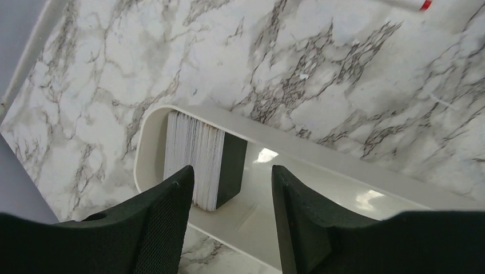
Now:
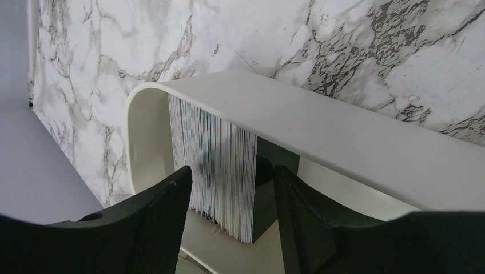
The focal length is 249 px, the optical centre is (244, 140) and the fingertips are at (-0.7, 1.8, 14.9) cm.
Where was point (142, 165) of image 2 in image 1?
[143, 169]
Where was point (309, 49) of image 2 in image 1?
[251, 97]
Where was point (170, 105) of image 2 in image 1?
[169, 123]
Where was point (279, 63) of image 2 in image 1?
[234, 103]
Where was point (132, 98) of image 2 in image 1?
[151, 113]
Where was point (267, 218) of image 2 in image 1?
[229, 192]
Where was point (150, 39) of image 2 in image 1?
[145, 81]
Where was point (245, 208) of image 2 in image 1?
[212, 187]
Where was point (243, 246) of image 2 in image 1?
[208, 213]
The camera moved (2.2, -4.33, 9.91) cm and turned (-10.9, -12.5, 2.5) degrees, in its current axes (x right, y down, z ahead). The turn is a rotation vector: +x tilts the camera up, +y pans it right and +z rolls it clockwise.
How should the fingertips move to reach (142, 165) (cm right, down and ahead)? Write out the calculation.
Match in image 1: (143, 169)
Lens distortion: small
Corrected for the turn = (143, 169) rotated by (10.9, 12.5, -2.5) degrees = (203, 124)
Disparity in x = 203 − 142 = 61 px
Pixels from centre = 203 − 244 = -41 px
Depth = (focal length × move right − pixels from centre × move ahead) ÷ disparity = (249 × 2.2 − (-41) × 9.91) ÷ 61 = (547.8 − (-406.31)) ÷ 61 = 954.11 ÷ 61 = 15.6 cm
Right of the camera = (x − centre x) × depth ÷ focal length = (142 − 244) × 15.6 ÷ 249 = -6.4 cm
Down from the camera = (y − centre y) × depth ÷ focal length = (165 − 140) × 15.6 ÷ 249 = 1.6 cm
From the fingertips = (right, down, depth) − fingertips = (-6.4, 1.6, 15.6) − (-0.7, 1.8, 14.9) = (-5.7, -0.2, 0.7) cm
Between the fingers? no
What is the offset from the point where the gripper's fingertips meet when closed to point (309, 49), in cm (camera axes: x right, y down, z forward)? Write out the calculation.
Match in image 1: (251, 97)
Lens distortion: small
Corrected for the turn = (251, 97) rotated by (10.9, 12.5, -2.5) degrees = (305, 42)
Disparity in y = 42 − 49 = -7 px, too small to triangulate
Estimated depth ≈ 15.1 cm
Right of the camera = (x − centre x) × depth ÷ focal length = (309 − 244) × 15.1 ÷ 249 = 3.9 cm
Down from the camera = (y − centre y) × depth ÷ focal length = (49 − 140) × 15.1 ÷ 249 = -5.5 cm
From the fingertips = (right, down, depth) − fingertips = (3.9, -5.5, 15.1) − (-0.7, 1.8, 14.9) = (4.6, -7.3, 0.2) cm
Between the fingers? no
